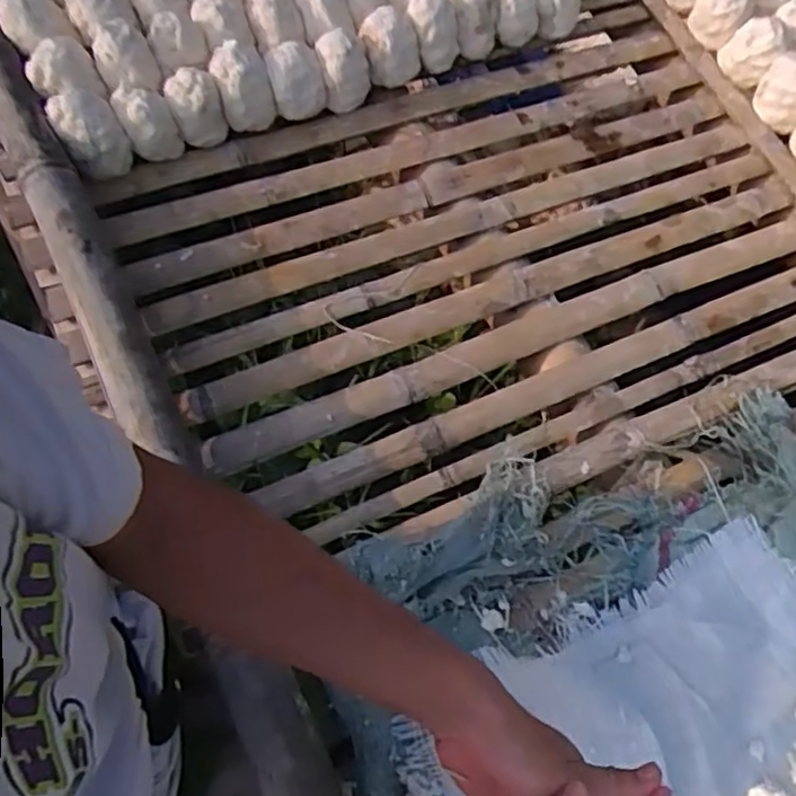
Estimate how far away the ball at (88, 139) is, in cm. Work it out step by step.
Opposite edges: (65, 90), (119, 176)
Real span ~ 11.6 cm
Apparent span = sqrt((119 - 65)**2 + (176 - 90)**2) = 102 px
Focal length ~ 720 px
Distance from the camera = focal length * real span / apparent span = 720 * 11.6 / 102 = 81.9 cm
